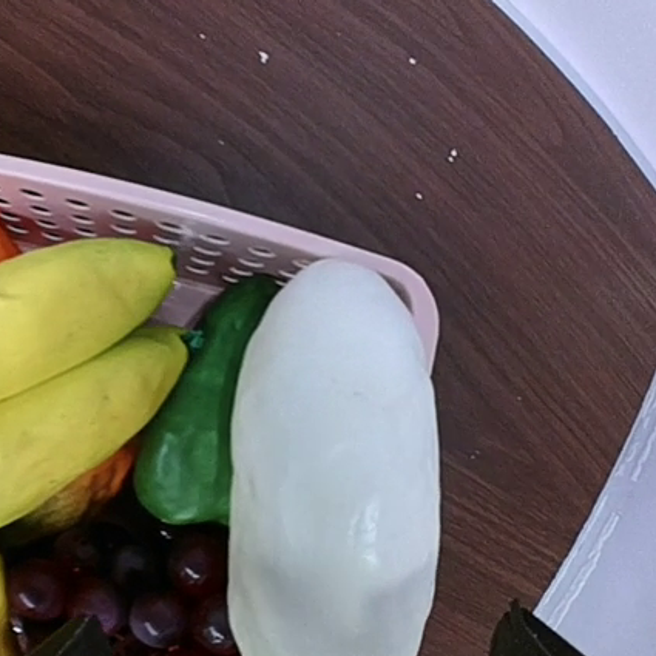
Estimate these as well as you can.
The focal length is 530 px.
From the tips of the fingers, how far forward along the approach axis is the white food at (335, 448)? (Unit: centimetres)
Looks like 3.7 centimetres.
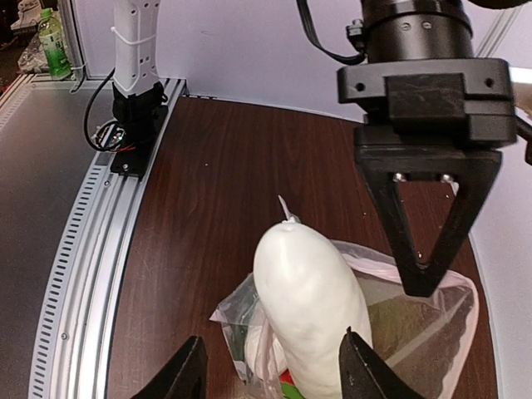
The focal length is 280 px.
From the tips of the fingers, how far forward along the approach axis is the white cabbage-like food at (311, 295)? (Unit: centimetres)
Looks like 2.5 centimetres.
